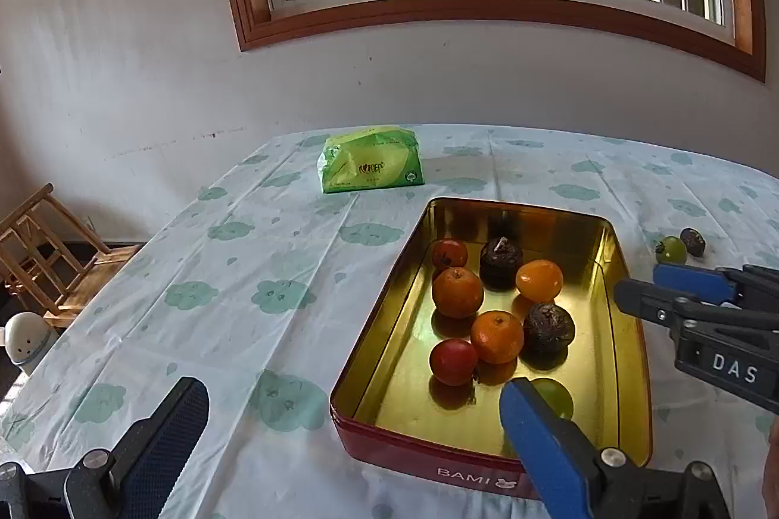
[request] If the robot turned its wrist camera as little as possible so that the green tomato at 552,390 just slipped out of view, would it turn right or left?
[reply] left
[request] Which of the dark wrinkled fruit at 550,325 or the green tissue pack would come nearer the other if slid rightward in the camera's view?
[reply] the green tissue pack
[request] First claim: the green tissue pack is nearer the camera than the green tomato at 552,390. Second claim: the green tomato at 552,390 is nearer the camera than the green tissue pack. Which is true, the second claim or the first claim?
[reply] the second claim
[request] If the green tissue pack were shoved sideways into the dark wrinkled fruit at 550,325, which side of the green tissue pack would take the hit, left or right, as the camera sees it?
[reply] right
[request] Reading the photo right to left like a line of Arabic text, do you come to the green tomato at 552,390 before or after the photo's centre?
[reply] before
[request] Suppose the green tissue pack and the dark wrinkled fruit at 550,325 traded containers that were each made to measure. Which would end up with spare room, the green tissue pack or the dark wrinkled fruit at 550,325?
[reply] the dark wrinkled fruit
